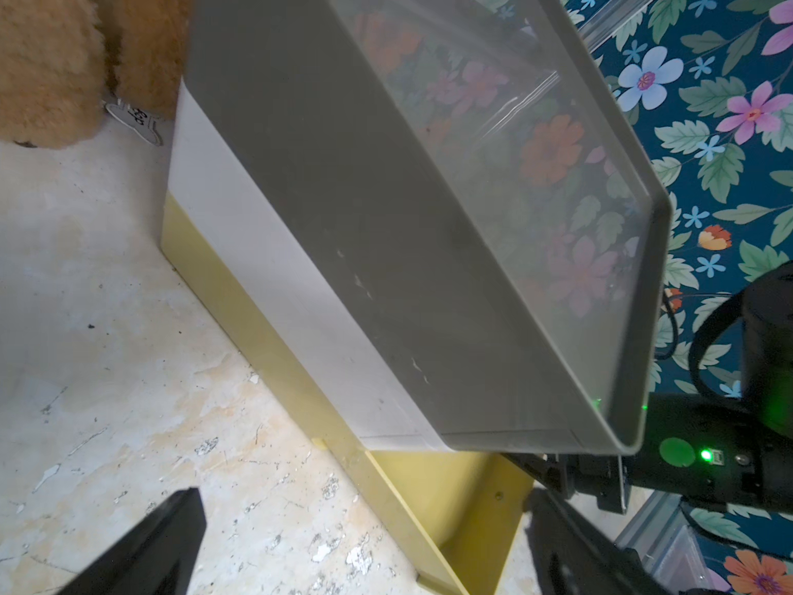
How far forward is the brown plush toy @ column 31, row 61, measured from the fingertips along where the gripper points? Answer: 14.5 cm
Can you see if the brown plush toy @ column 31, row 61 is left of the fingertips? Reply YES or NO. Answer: YES
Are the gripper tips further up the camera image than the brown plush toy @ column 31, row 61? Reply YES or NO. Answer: NO
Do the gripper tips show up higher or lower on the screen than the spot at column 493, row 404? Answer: lower
